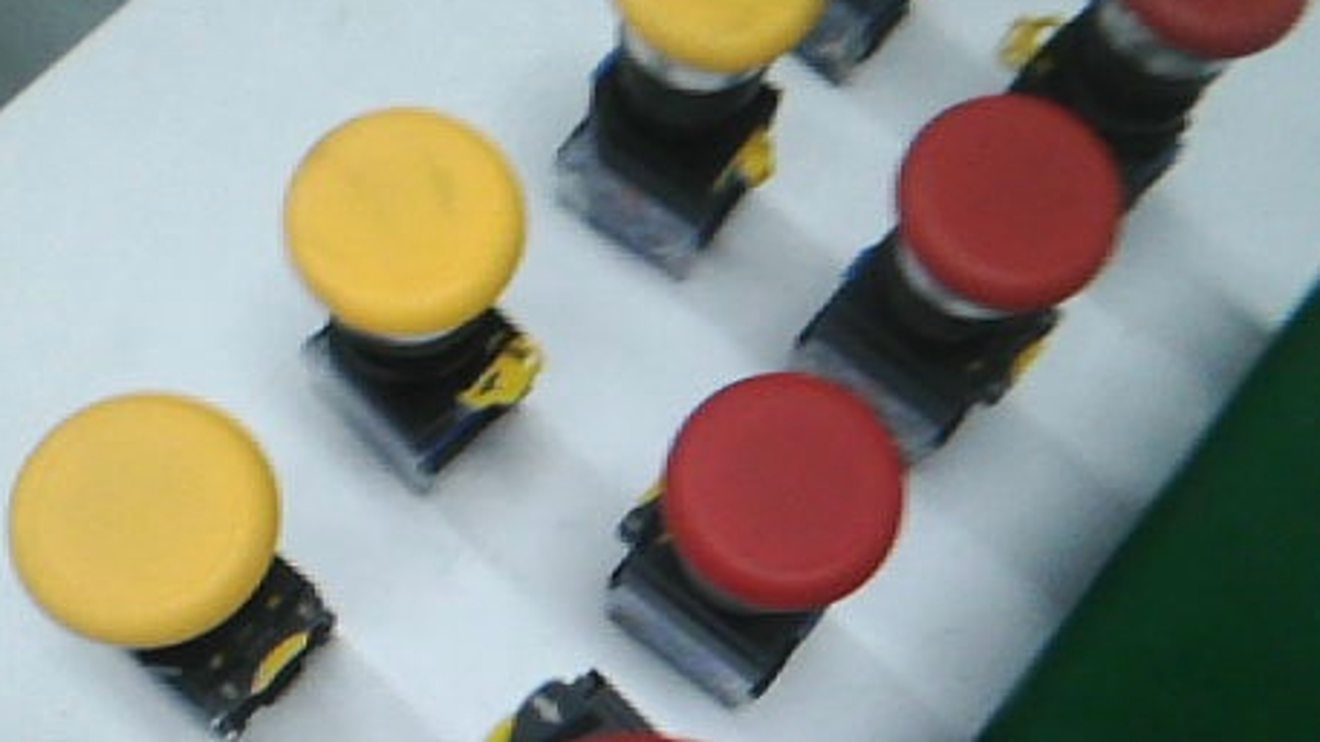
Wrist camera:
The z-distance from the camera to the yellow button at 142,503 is 20.7 cm.
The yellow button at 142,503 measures 3.8 cm across.
